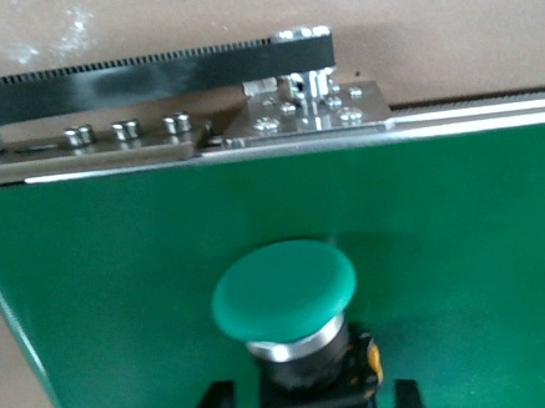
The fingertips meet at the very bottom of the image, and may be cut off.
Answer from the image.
Distance from the claw tips to the green-capped button is estimated at 0.05 m.
